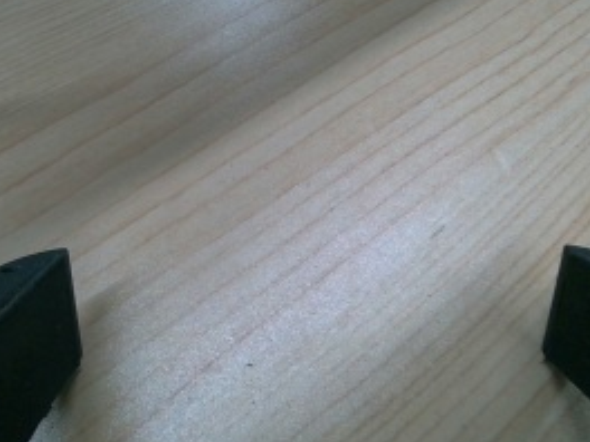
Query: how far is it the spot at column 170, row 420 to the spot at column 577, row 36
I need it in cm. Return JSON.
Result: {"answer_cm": 18.1}
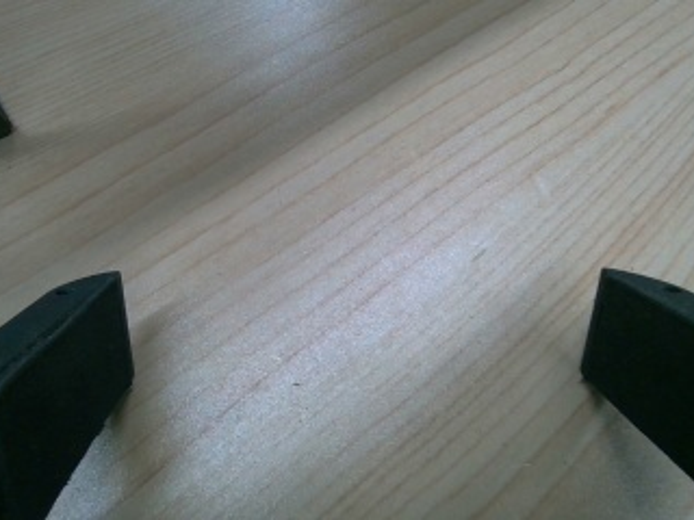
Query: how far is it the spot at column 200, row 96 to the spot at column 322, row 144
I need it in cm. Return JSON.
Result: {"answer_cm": 4.7}
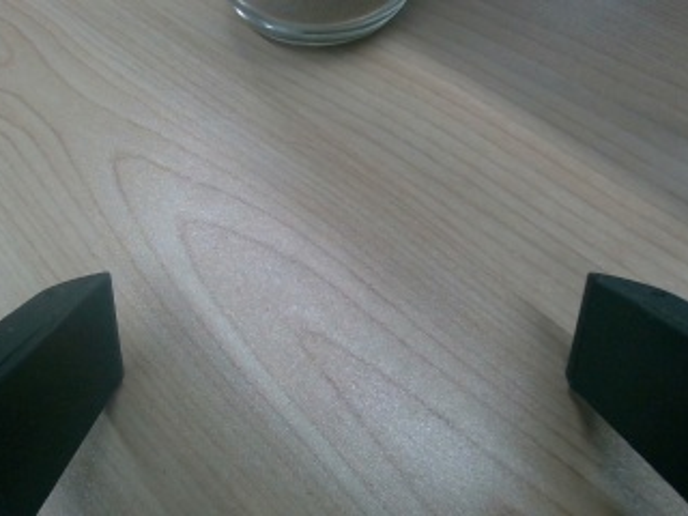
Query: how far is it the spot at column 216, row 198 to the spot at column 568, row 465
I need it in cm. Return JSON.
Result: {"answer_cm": 12.7}
